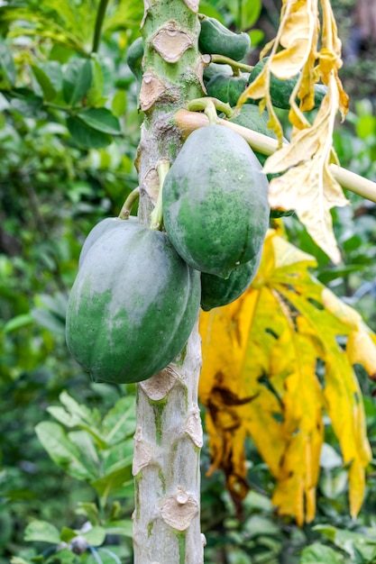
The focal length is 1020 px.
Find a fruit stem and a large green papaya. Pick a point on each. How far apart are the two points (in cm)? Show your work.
Fruit stem: pixel (159, 204), depth ≈ 108.5 cm
Large green papaya: pixel (130, 304), depth ≈ 103.1 cm
Offset across the image ≈ 11.0 cm
Depth offset = 108.5 - 103.1 = 5.4 cm
Distance = √(offset across the image² + depth offset²) = √(11.0² + 5.4²) = 12.3 cm
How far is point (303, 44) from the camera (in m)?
1.02
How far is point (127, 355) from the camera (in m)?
1.04
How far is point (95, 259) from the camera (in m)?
1.06
